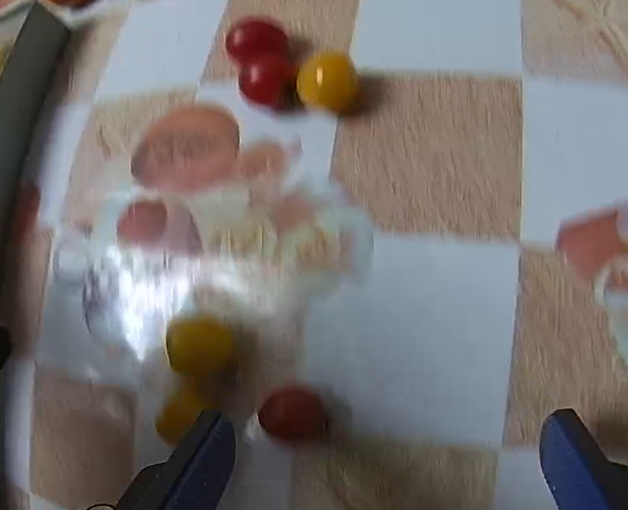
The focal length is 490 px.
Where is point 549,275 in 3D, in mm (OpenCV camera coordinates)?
(72, 6, 138)

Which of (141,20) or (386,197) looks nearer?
(386,197)

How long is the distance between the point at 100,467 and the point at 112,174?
0.124m

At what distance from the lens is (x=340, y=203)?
0.165 m

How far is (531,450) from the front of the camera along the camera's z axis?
12.7 cm

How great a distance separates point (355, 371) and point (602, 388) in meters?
0.078

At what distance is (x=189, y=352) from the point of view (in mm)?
150

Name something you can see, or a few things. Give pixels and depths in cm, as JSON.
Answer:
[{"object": "red cherry tomato", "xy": [293, 412], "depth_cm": 13.7}, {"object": "checkered tabletop", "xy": [596, 131], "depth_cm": 14.3}]

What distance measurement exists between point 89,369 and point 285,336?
90 mm

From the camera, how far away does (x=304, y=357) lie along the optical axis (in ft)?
0.512

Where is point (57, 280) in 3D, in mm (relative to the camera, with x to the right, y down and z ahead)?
(-118, 10, 200)

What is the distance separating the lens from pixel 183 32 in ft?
0.697

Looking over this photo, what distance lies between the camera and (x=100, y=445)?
6.88 inches

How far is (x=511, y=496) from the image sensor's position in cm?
12.5

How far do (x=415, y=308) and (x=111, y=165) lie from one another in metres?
0.147

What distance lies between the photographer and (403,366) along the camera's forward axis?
146 mm

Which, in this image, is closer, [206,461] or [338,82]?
[206,461]

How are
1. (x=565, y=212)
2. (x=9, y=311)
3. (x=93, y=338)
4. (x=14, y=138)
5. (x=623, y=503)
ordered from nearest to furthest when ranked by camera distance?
(x=623, y=503) < (x=565, y=212) < (x=93, y=338) < (x=9, y=311) < (x=14, y=138)
